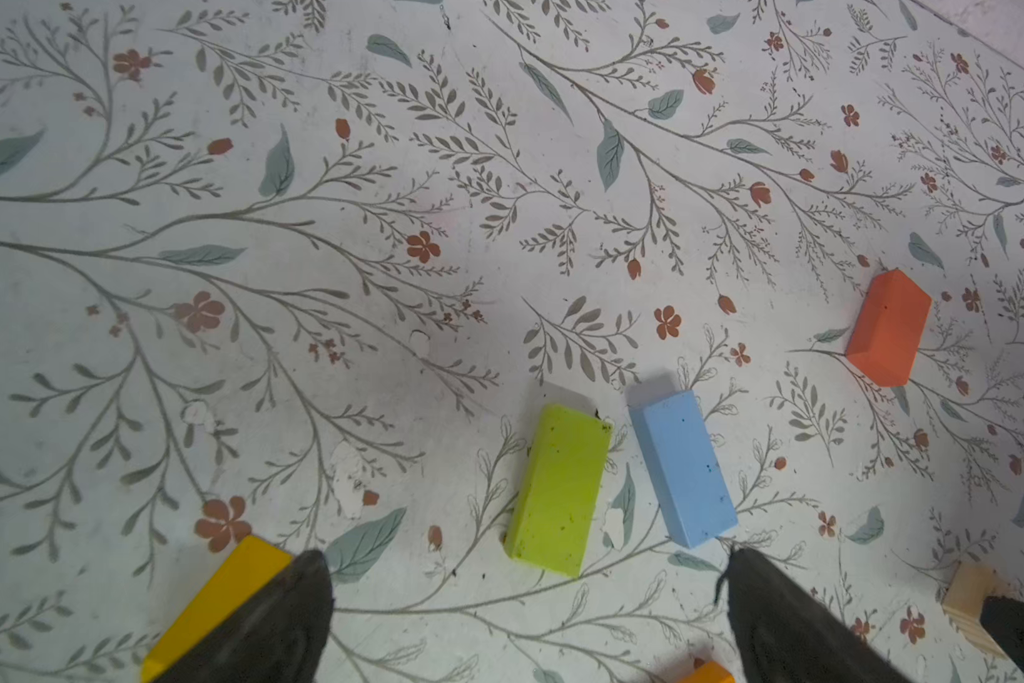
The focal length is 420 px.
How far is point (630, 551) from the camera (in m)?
0.19
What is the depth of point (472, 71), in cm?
22.2
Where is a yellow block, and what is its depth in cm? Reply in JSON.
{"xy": [258, 560], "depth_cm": 15.2}
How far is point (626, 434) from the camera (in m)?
0.20
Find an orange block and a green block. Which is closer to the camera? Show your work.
Orange block: at (884, 344), depth ~ 23.9 cm
Green block: at (567, 458), depth ~ 17.9 cm
Compare the depths: 17.9 < 23.9
Closer to the camera: green block
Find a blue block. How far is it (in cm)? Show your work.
Pixel: (671, 429)
Opposite edges: (652, 481), (716, 459)
Size in pixels = sqrt((716 - 652)**2 + (481 - 459)**2) = 68 px
Physical size ~ 3.2 cm
Depth = focal length * physical size / size in pixels = 420 * 3.2 / 68 = 19.8 cm
